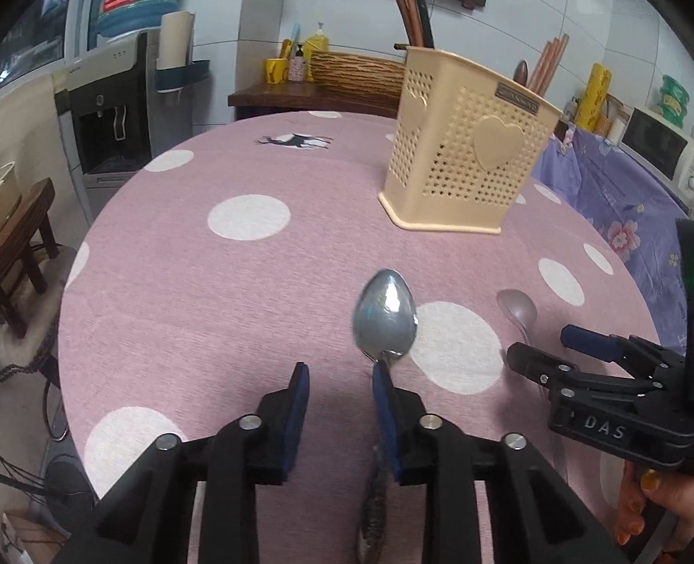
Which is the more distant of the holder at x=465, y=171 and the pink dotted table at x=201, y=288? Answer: It's the holder.
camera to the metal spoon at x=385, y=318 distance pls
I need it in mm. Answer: I'd estimate 151 millimeters.
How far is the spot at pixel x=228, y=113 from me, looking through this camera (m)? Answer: Its depth is about 0.747 meters.
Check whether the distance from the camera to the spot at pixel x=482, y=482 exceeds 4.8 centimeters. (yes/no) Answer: Yes
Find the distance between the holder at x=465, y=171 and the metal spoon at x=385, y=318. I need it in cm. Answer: 14.9 centimeters or so.
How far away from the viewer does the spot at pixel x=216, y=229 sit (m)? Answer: Close to 0.208 meters.
